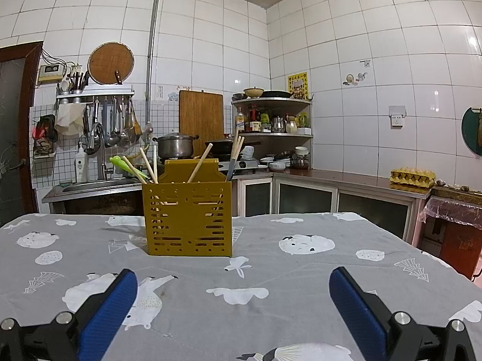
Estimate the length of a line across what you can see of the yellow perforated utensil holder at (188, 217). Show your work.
Real size ≈ 15.0 cm
Edge pixels: (144, 208), (231, 207)
Apparent size = √((231 − 144)² + (208 − 207)²) = 87 px
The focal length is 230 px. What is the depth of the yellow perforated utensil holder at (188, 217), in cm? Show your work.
Distance = focal length × real size / apparent size = 230 × 15.0 / 87 = 39.7 cm
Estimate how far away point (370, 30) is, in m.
1.297
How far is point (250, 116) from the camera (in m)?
2.074
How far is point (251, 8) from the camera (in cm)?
200.9
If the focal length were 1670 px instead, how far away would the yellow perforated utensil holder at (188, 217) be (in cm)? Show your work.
Distance = focal length × real size / apparent size = 1670 × 15.0 / 87 = 287.9 cm
